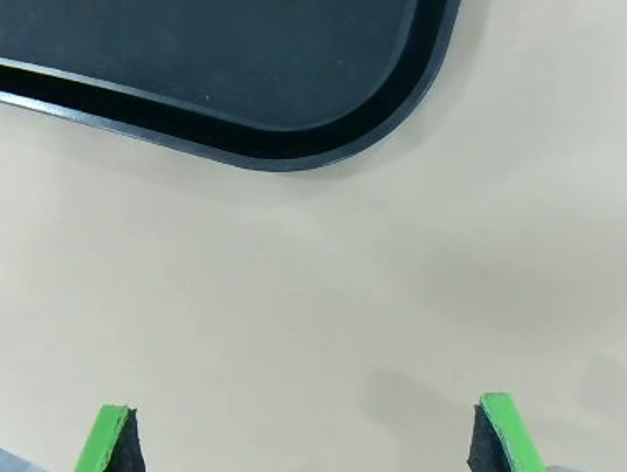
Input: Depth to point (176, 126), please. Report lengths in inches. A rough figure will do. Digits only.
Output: 8
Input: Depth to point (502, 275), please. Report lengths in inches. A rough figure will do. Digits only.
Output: 8
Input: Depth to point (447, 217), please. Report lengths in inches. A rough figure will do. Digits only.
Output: 8
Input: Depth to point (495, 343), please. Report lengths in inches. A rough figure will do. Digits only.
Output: 9
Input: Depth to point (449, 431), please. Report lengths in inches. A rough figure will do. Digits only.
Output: 9
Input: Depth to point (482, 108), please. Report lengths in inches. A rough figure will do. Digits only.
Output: 8
